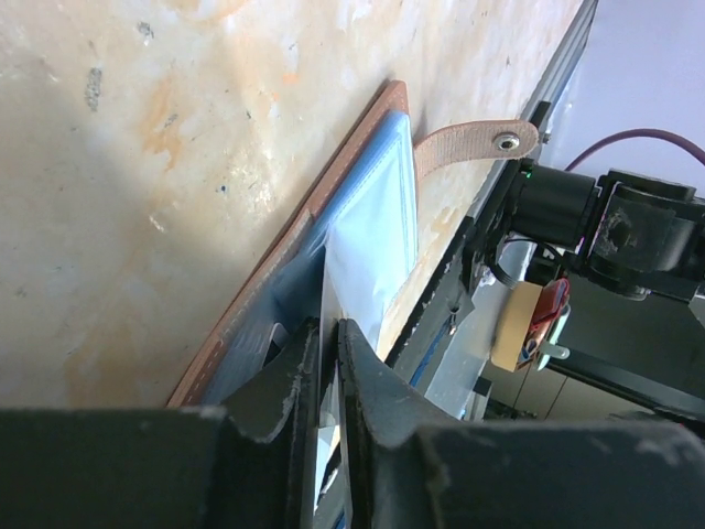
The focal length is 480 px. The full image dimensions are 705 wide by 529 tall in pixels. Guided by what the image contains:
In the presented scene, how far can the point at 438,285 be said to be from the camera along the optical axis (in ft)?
1.06

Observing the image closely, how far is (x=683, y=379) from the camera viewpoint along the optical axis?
4.23 meters

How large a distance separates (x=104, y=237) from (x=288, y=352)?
0.165 ft

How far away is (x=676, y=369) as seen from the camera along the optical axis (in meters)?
4.24

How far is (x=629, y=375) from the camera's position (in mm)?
4261

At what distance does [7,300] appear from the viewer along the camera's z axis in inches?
2.66

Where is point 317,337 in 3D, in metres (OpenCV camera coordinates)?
(-0.010, 0.020, 0.129)

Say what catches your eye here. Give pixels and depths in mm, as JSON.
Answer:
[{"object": "pale card", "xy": [329, 320], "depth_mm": 145}]

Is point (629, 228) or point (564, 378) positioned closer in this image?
point (629, 228)

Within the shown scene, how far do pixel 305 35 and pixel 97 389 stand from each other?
8.9cm

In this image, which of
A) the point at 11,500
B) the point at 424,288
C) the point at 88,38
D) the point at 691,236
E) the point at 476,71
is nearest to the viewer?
the point at 11,500

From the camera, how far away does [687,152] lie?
2.100ft

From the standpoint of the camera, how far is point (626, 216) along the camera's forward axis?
355 millimetres

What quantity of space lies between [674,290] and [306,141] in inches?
13.27

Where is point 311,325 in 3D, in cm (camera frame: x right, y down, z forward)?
(-1.2, 1.7, 13.5)

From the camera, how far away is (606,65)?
61.8 cm

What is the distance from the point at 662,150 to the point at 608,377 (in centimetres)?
423.0

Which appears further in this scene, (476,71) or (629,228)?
(629,228)
